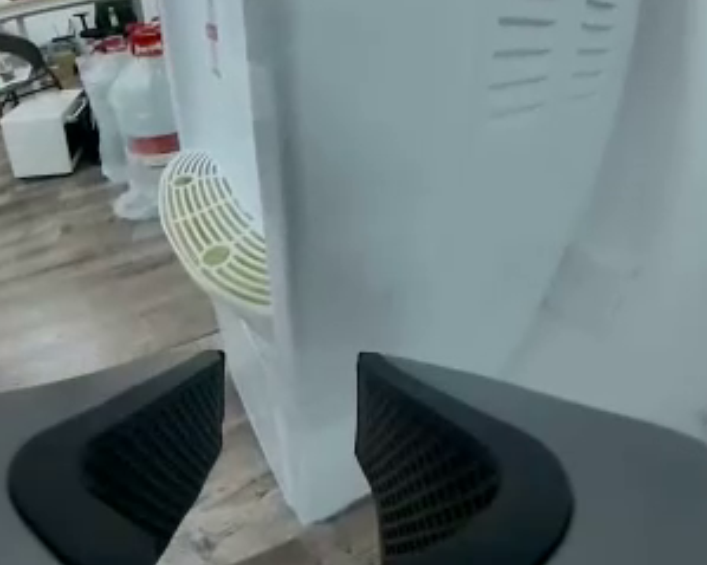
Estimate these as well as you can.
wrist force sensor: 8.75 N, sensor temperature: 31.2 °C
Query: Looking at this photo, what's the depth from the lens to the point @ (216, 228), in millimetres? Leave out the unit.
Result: 225
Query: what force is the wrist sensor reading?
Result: 8.75 N
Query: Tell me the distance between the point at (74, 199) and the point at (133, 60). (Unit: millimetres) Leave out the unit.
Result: 544
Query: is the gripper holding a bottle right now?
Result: no, there's nothing between the gripper's fingers.
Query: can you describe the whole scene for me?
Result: a gripper with two dark, ridged fingers is held open in front of a tall white appliance that looks like a water dispenser, with a rounded slotted tray sticking out of its front. the floor is wood-look, and in the background on the left there are big clear bottles with red tops and a white box-like object. there's also a pale wall or surface on the right.
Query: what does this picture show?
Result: an open gripper facing the side of a white appliance that looks like a water dispenser, in a room with a wood-look floor.
